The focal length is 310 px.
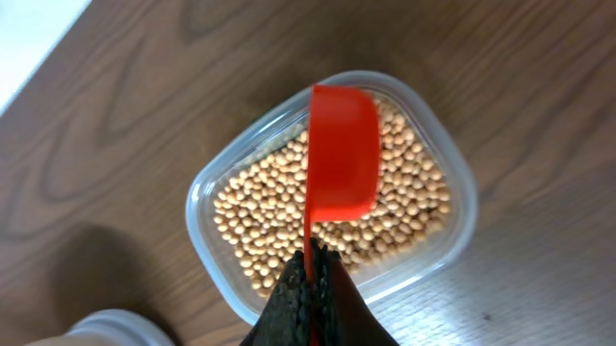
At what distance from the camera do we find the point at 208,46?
260 millimetres

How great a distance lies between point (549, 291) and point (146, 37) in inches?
14.58

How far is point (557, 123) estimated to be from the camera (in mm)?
197

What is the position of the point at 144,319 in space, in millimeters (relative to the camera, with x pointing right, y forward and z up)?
(-155, 301, -144)

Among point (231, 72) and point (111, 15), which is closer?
point (231, 72)

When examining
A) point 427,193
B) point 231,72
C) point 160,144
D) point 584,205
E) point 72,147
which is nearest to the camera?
point 427,193

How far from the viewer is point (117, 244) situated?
0.310 meters

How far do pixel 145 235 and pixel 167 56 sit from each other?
6.64 inches

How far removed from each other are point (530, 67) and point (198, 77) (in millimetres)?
245

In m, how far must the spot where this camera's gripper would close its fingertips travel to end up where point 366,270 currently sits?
0.102

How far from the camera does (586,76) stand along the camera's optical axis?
19.1 centimetres

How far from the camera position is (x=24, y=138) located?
1.084ft

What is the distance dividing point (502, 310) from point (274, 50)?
0.254 m

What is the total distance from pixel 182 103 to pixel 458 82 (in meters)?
0.220

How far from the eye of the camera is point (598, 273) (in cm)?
19.9

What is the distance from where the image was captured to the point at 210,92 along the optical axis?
0.264 metres

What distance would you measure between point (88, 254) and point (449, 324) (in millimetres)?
348

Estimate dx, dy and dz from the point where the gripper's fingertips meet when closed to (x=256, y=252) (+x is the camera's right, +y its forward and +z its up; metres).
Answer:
(-0.032, 0.111, -0.018)

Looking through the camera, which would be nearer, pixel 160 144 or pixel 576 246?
pixel 576 246

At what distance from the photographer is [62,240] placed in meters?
0.332

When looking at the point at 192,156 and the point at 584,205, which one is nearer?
the point at 584,205

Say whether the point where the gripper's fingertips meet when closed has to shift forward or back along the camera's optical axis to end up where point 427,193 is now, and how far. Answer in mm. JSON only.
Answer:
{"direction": "forward", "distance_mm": 75}

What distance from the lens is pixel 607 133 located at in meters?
0.191

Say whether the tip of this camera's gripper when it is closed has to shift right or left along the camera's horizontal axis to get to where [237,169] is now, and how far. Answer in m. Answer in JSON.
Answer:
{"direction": "left", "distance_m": 0.043}

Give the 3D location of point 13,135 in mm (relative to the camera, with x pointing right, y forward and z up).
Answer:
(-314, 334, 39)

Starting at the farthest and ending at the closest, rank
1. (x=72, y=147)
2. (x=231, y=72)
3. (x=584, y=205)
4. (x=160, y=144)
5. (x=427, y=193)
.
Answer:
1. (x=72, y=147)
2. (x=160, y=144)
3. (x=231, y=72)
4. (x=584, y=205)
5. (x=427, y=193)

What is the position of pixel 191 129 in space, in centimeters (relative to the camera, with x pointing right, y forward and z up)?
(-10.0, 27.3, 3.7)
